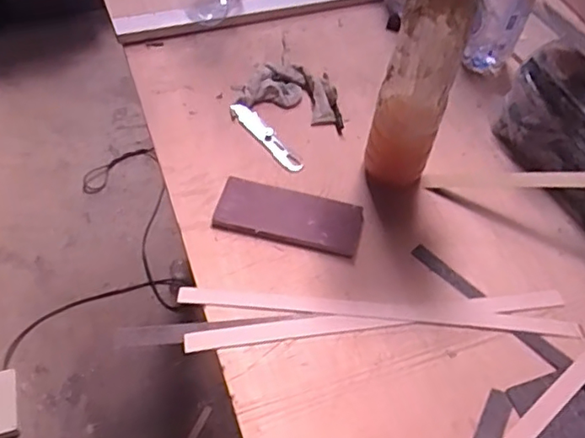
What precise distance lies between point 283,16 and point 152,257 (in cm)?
88.3

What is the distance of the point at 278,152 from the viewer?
825 mm

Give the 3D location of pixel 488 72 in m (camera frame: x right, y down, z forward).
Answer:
(0.325, -0.243, 0.961)

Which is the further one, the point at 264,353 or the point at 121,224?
the point at 121,224

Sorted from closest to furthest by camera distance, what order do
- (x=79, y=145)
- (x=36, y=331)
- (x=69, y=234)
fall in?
(x=36, y=331), (x=69, y=234), (x=79, y=145)

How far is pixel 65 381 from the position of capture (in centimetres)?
142.8

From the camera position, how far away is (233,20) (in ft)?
3.213

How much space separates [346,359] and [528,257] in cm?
28.2

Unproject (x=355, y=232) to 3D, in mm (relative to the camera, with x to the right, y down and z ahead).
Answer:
(80, 17, 738)

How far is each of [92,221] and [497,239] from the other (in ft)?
4.221

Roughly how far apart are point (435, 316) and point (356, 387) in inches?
5.15

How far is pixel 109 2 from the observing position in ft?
4.341

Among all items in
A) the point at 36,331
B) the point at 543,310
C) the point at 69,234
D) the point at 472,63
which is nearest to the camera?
the point at 543,310

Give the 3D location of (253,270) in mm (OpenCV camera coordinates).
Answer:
(-47, 63, 699)

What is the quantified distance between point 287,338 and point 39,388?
1015mm

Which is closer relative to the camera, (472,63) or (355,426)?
(355,426)

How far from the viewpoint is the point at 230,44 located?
0.958m

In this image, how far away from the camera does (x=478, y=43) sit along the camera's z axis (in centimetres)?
92.2

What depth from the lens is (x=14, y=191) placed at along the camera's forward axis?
176.2 cm

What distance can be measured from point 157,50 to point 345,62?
1.007 ft

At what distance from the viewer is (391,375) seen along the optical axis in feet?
2.083

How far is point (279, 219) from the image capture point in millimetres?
738

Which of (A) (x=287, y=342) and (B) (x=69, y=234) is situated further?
(B) (x=69, y=234)
